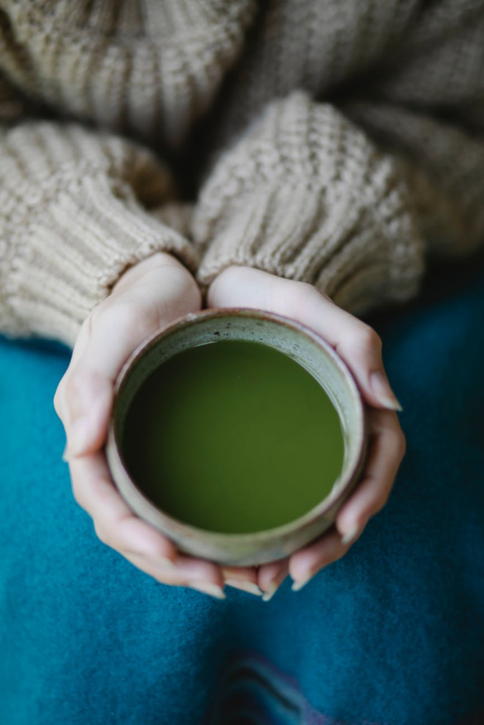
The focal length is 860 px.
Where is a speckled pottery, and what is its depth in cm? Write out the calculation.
Pixel: (304, 357)
Opposite edges: (230, 309), (256, 563)
Size in pixels = √((256 - 230)² + (563 - 309)²) = 255 px
Actual size ≈ 11.5 cm
Depth = focal length × actual size / size in pixels = 860 × 11.5 / 255 = 38.8 cm
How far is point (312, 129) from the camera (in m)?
0.55
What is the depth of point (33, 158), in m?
0.54
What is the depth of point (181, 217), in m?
0.59
